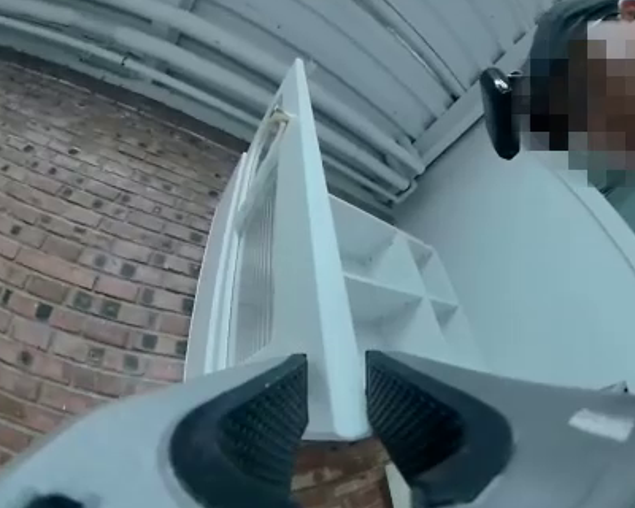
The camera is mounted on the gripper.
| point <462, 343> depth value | 35.1 inches |
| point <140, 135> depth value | 32.8 inches |
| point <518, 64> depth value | 41.0 inches |
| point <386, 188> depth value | 64.7 inches |
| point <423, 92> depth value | 56.1 inches |
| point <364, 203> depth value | 68.5 inches |
